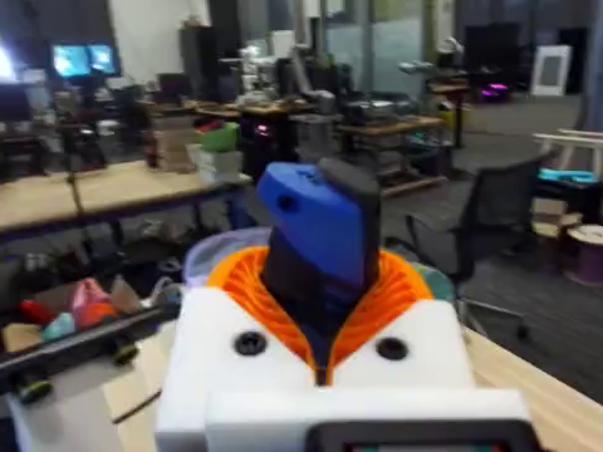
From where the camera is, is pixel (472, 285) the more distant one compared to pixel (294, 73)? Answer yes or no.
no
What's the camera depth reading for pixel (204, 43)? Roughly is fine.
About 18 ft.
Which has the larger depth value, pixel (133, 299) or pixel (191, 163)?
Pixel (191, 163).
